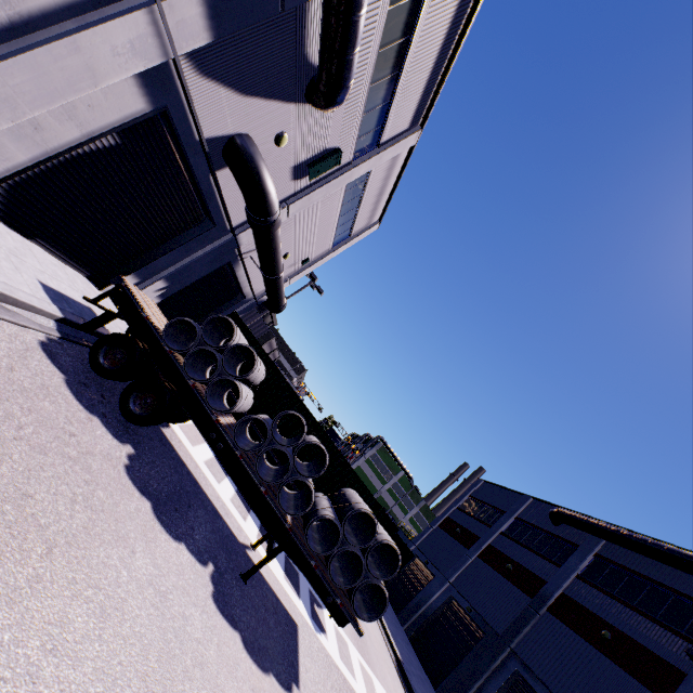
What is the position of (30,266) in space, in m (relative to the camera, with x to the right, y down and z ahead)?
(-7.06, -1.78, 7.75)

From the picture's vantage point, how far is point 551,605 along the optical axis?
2052 cm

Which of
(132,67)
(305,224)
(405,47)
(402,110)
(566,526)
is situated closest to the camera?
(132,67)

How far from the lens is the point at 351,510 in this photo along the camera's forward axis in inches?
320

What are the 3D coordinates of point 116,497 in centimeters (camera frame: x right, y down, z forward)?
(-371, 243, 558)

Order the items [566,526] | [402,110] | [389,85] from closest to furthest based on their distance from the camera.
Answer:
1. [389,85]
2. [402,110]
3. [566,526]

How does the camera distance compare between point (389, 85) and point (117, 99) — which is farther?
point (389, 85)

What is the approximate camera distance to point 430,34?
36.7ft

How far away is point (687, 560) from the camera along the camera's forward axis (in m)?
16.6

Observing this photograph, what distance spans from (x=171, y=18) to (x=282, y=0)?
7.92 feet

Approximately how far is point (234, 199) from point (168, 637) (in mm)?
11719

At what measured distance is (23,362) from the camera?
5699 mm

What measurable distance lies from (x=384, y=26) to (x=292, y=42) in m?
3.38

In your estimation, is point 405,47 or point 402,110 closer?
point 405,47

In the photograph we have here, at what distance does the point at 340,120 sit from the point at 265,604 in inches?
570

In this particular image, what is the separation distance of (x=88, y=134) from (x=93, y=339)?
4.63 meters

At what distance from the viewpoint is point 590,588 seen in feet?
65.3

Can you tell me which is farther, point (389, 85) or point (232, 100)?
point (389, 85)

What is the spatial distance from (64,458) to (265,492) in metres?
4.09

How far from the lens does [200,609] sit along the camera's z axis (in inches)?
223

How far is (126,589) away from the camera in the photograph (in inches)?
177

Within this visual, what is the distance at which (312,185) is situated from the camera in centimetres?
1449

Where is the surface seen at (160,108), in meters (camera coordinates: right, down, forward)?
(-4.09, -5.24, 7.63)
